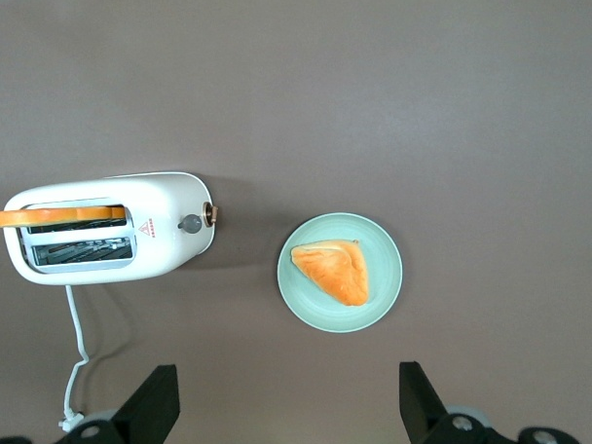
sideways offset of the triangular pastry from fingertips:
Right 0.036m.
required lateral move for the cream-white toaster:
Left.
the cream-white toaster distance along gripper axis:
0.307m.
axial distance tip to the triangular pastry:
0.417m.
